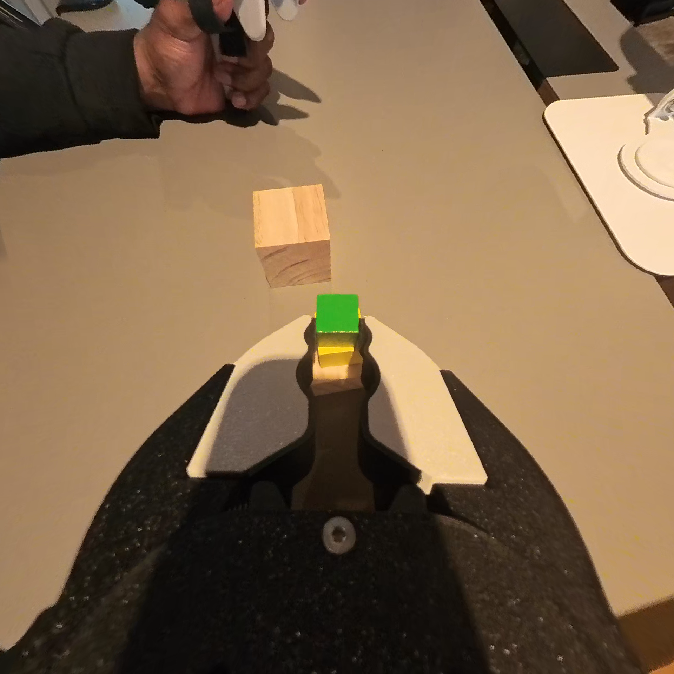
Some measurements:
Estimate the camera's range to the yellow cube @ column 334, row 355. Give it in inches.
5.9 in
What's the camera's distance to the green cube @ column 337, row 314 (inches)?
5.2 in
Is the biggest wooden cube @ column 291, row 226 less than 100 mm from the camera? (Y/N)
N
